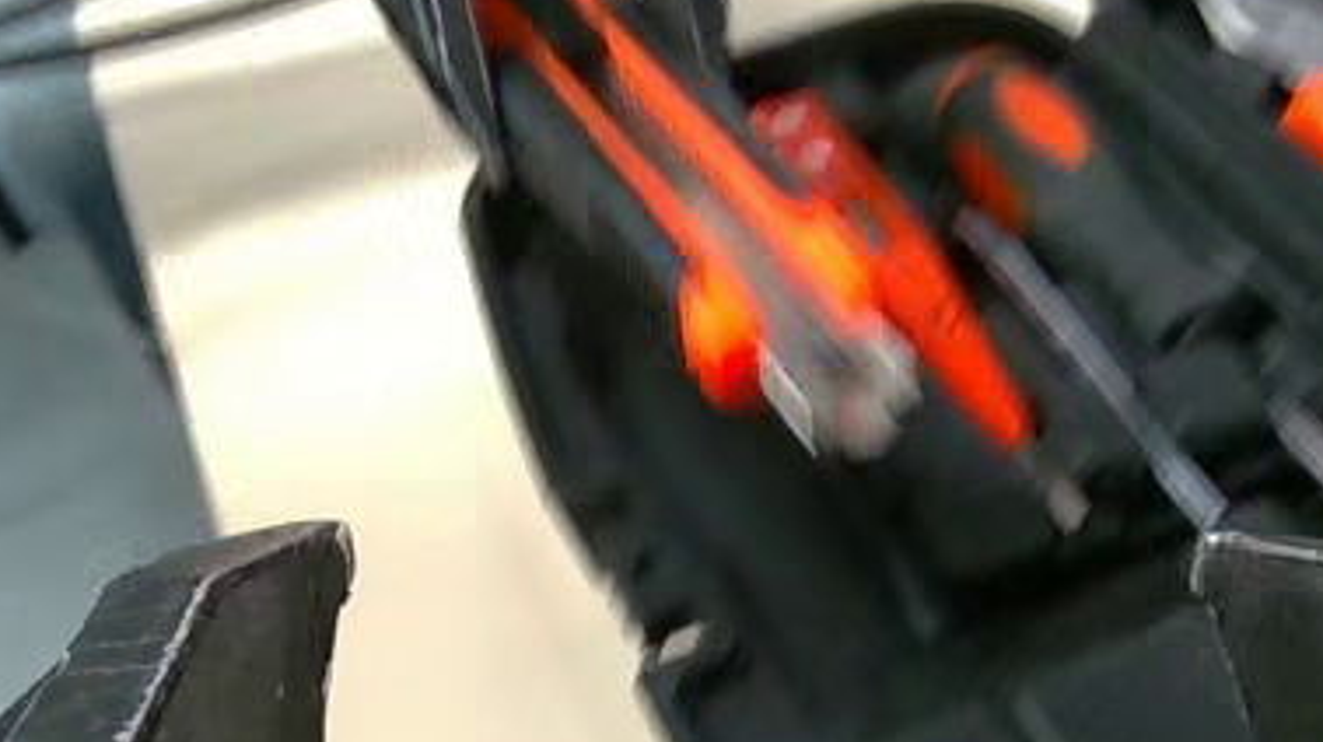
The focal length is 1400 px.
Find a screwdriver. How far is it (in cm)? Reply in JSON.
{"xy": [624, 141], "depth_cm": 22.8}
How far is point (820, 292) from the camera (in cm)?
19.6
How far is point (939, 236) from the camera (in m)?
0.274
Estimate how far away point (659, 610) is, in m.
0.214
